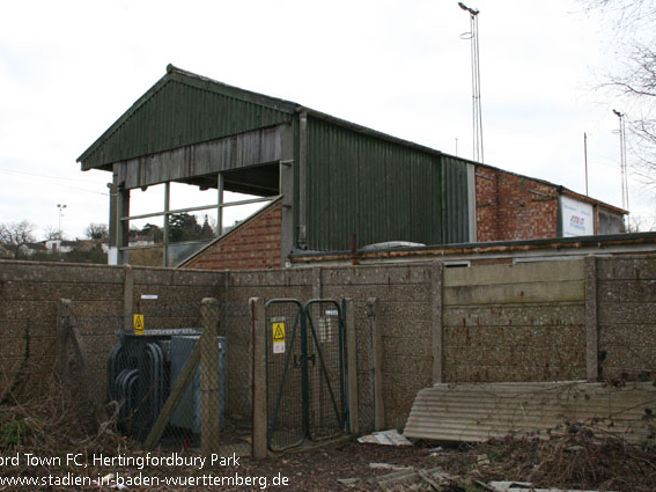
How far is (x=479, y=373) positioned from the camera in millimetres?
7682

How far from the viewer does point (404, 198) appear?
54.5ft

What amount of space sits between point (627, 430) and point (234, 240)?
32.3ft

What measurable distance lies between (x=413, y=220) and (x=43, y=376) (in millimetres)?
11253

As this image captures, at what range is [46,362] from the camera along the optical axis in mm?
7680

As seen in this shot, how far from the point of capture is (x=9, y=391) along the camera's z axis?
7.19 m

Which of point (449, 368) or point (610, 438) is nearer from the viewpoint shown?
point (610, 438)

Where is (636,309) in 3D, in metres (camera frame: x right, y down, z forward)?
(3.31, 0.68, 6.67)

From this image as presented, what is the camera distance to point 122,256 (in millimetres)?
16859

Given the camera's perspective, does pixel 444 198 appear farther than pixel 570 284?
Yes

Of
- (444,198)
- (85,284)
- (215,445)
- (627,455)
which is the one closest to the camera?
(627,455)

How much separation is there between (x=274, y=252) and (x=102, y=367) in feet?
18.6

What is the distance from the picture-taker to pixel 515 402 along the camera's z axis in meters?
6.95

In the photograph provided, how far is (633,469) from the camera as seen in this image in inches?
208

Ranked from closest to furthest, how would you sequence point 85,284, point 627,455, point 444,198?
point 627,455 → point 85,284 → point 444,198

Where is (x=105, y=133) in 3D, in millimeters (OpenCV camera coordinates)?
(-6309, -3189, 17395)

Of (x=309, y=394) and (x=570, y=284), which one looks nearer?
(x=570, y=284)

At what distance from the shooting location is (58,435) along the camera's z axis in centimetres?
660

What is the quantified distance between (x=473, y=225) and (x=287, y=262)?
23.5 ft

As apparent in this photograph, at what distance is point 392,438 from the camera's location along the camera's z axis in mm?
7777

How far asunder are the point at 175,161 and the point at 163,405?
9697 millimetres

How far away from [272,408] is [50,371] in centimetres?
294

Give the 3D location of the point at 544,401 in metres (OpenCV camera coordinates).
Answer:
(2.37, 1.69, 6.78)
